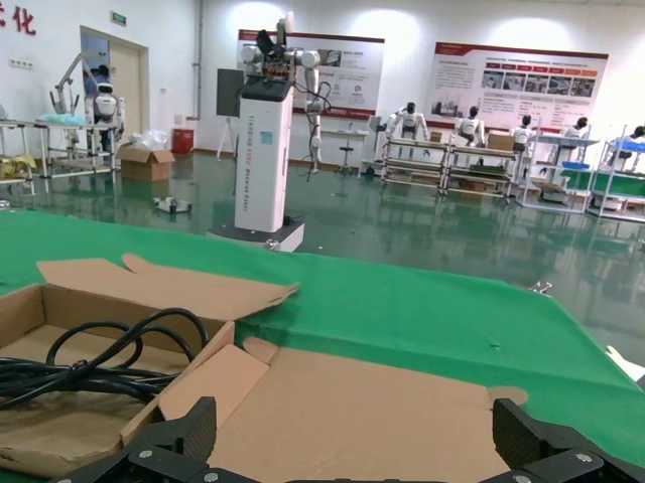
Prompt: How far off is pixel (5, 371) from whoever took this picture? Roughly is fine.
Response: 34 cm

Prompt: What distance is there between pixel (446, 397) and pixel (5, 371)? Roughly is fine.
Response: 42 cm

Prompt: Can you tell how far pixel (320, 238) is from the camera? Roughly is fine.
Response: 358 cm

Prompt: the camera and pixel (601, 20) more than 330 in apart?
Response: no

